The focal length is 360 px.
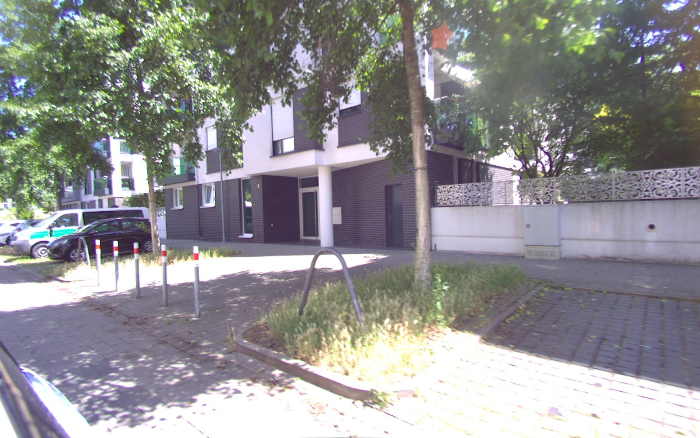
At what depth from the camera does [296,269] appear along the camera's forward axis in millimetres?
8636

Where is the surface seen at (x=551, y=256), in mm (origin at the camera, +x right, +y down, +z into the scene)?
(4923, 883, 8680)

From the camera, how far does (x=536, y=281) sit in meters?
6.07

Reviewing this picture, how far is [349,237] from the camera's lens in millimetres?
14770

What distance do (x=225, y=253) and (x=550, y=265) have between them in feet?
31.2

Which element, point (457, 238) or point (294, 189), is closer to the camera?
point (457, 238)

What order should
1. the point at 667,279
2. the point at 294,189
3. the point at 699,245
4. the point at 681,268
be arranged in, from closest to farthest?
the point at 667,279 → the point at 681,268 → the point at 699,245 → the point at 294,189

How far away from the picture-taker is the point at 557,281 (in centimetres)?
610

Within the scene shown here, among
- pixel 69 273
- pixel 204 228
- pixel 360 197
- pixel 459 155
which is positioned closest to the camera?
pixel 69 273

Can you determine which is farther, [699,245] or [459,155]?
[459,155]

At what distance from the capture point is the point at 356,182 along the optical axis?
46.4ft

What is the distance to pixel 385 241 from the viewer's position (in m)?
12.7

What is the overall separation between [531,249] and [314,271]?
17.5 ft

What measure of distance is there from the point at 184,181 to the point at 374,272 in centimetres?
1579

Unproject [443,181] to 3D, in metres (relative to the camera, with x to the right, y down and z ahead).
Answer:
(3.19, -1.12, 11.68)

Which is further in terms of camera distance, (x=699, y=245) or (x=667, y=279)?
(x=699, y=245)

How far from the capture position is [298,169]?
1505 centimetres

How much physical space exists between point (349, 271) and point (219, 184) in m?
12.6

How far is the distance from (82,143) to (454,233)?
11.2m

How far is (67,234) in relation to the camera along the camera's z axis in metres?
13.6

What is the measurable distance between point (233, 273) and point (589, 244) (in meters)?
8.40

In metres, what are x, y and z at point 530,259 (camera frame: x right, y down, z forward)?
(4.38, 0.95, 8.56)

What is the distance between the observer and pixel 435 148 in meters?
6.81
